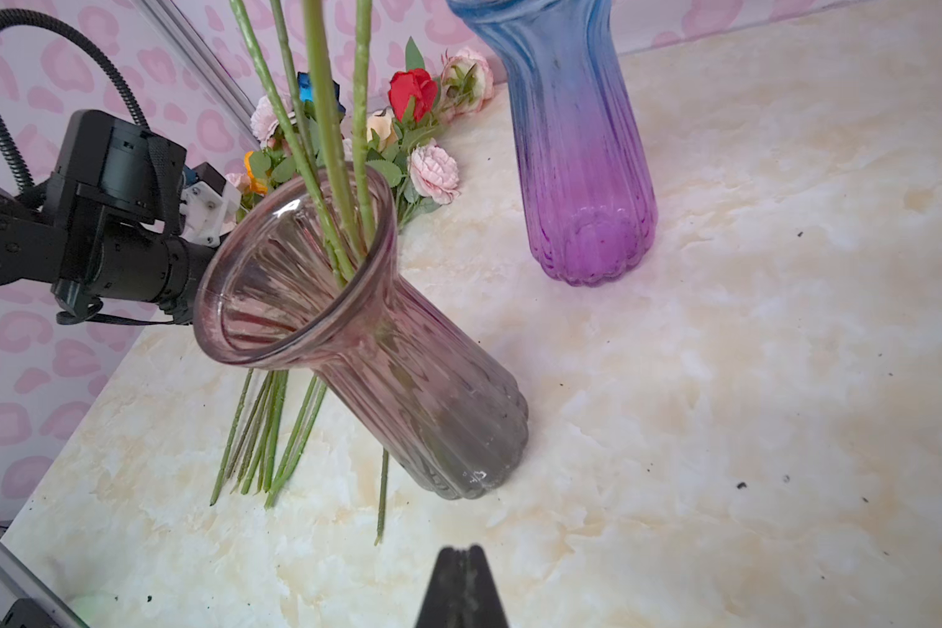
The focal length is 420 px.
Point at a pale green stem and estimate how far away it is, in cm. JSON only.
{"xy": [347, 210], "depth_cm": 17.4}
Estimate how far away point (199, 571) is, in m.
0.37
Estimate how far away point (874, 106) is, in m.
0.34
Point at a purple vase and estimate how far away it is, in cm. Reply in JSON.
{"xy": [533, 5], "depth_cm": 19.2}
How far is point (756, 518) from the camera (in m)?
0.24
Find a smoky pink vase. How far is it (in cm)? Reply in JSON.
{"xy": [438, 401], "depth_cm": 22.5}
